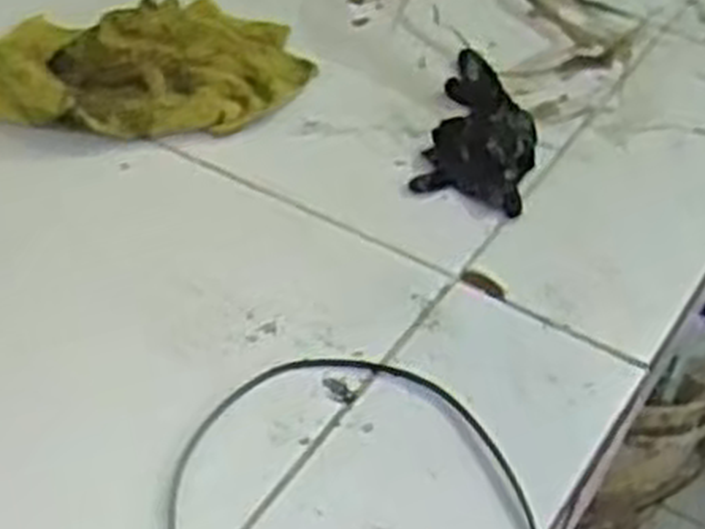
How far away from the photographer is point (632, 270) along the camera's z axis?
0.829m

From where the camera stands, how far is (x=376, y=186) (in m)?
0.881

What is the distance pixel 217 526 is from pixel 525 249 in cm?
33.0

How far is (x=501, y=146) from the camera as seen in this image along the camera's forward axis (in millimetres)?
891

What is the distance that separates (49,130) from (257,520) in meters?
0.404

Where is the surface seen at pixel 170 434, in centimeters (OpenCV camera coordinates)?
(-11.0, 10.3, 66.7)

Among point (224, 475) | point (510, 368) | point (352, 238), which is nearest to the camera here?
point (224, 475)

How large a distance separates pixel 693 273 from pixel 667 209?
6.0cm

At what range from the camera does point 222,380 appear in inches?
27.53

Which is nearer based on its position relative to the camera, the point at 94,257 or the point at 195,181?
the point at 94,257

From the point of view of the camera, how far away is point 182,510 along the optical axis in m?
0.632

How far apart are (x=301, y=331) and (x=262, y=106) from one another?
251 millimetres

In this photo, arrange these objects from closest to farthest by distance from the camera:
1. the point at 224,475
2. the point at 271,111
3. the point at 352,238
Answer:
the point at 224,475
the point at 352,238
the point at 271,111

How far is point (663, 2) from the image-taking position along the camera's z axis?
1.150 metres

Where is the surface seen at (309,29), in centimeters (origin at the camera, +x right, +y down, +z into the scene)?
(-4.0, -21.2, 104.6)

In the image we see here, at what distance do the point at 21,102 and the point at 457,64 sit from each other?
37.6cm

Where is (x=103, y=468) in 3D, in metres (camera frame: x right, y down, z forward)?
(-0.149, 0.121, 0.656)

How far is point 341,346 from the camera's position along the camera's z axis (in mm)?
750

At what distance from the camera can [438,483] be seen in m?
0.664

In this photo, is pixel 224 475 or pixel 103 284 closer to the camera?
pixel 224 475

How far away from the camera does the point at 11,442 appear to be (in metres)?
0.672

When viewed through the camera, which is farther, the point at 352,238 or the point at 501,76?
the point at 501,76

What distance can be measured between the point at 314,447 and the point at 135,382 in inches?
4.76
